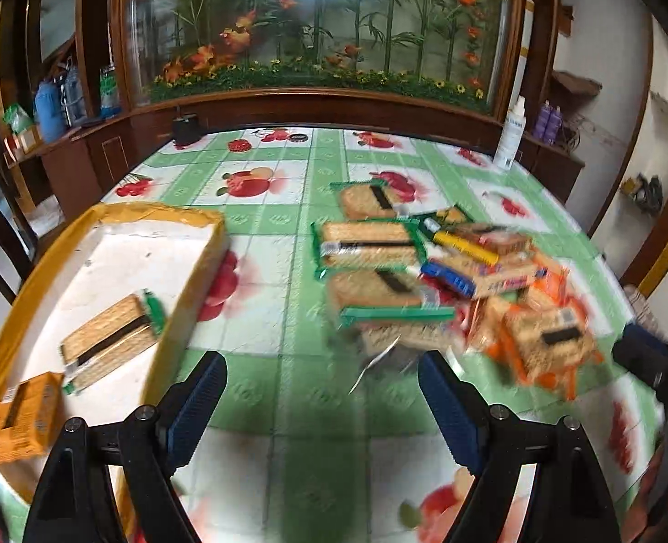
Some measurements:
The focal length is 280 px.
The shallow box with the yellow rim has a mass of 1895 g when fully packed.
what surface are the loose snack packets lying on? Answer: a table with a green and white fruit-print cloth
How far does the camera sit from the yellow-rimmed box seen at (107, 261) (centimeters)? A rough figure will do. Spell it out. Answer: twenty-three centimetres
If you stretched a string from the point at (395, 312) straight to the yellow-rimmed box seen at (107, 261), how long would it be (centimeters)? A rough figure will do. Spell it out. Answer: twenty-nine centimetres
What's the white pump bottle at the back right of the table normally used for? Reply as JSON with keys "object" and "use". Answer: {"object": "white pump bottle", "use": "holding and dispensing liquid"}
Has the point at (441, 313) got more than 11 centimetres of space between it and the camera? Answer: yes
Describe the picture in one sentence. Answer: A two-armed gripper view of a table with a green and white fruit-patterned cloth, holding a pile of packaged snacks on the right and a shallow yellow-edged box with two packets on the left.
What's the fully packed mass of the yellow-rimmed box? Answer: The yellow-rimmed box has a mass of 1895 g when fully packed.
